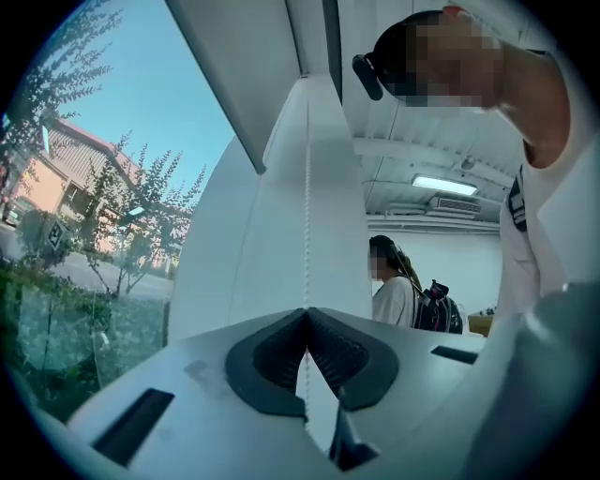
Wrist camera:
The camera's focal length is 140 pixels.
the surface at (x=377, y=188) observed depth (m): 2.02
front-most of the surface at (x=401, y=125), the surface at (x=367, y=203): surface at (x=401, y=125)
the surface at (x=386, y=231) camera range (m): 2.55
the surface at (x=420, y=175) distance from lens (m): 1.30
